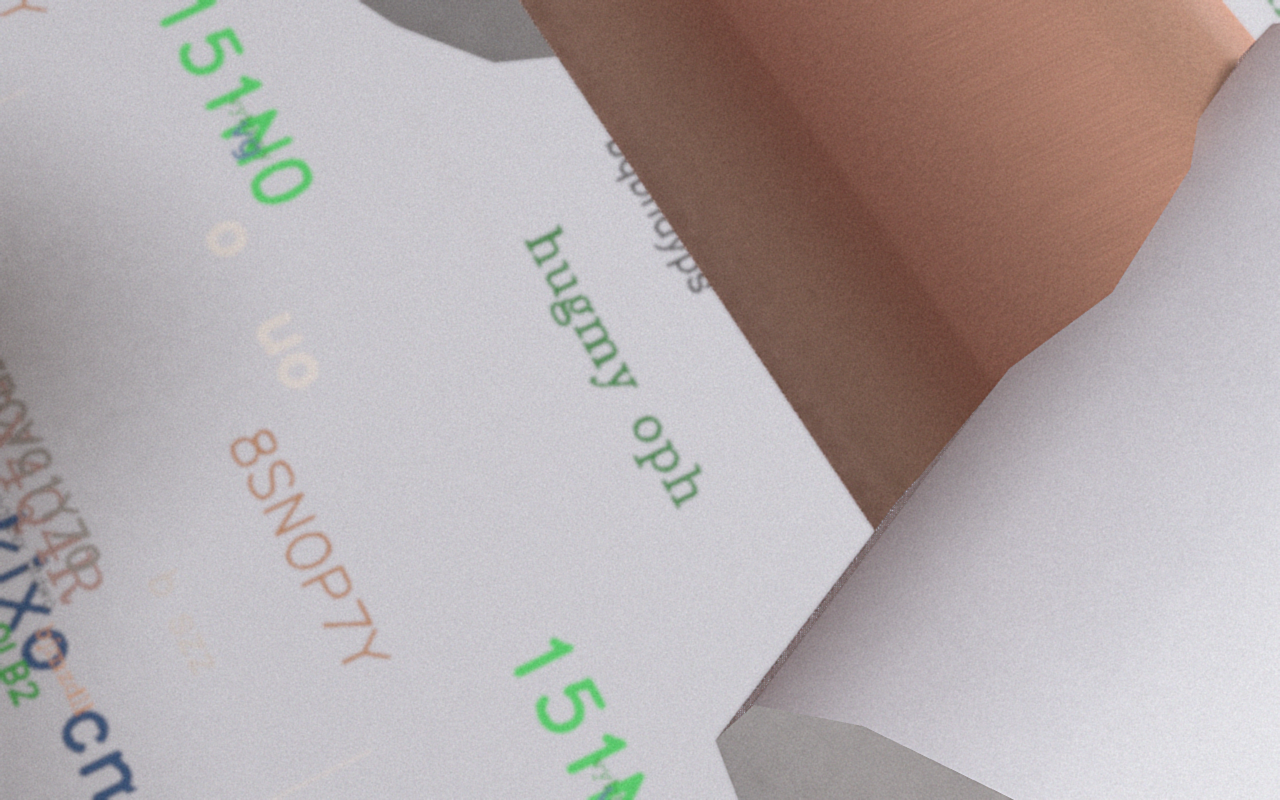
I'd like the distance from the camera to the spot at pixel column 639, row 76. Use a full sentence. From where the picture was taken, the spot at pixel column 639, row 76 is about 48.2 cm away.
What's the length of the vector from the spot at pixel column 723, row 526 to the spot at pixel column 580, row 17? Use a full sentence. As the crow flies, the spot at pixel column 723, row 526 to the spot at pixel column 580, row 17 is 29.8 cm.
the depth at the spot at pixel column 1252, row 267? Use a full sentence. The estimated depth of the spot at pixel column 1252, row 267 from the camera is 41.5 cm.
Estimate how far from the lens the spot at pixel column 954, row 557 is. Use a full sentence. The spot at pixel column 954, row 557 sits 40.9 cm from the camera.
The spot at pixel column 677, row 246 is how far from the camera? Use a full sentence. The photo places the spot at pixel column 677, row 246 at a depth of 80.7 cm.
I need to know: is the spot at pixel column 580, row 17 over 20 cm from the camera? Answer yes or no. Yes
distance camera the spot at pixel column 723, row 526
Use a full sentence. The distance from the camera to the spot at pixel column 723, row 526 is 78.2 cm.
